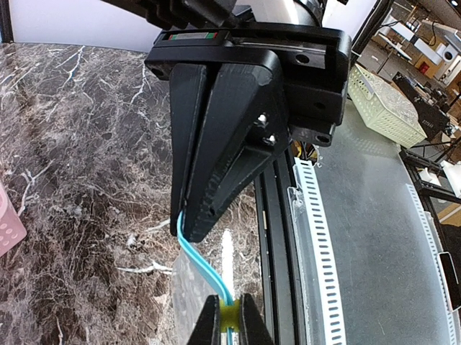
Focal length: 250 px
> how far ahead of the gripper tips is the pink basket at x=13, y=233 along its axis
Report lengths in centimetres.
9.9
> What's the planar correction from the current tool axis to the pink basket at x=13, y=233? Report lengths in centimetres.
left 24.9 and down 6.1
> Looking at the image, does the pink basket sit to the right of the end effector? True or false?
False.
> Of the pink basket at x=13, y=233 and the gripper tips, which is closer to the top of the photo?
The pink basket at x=13, y=233.
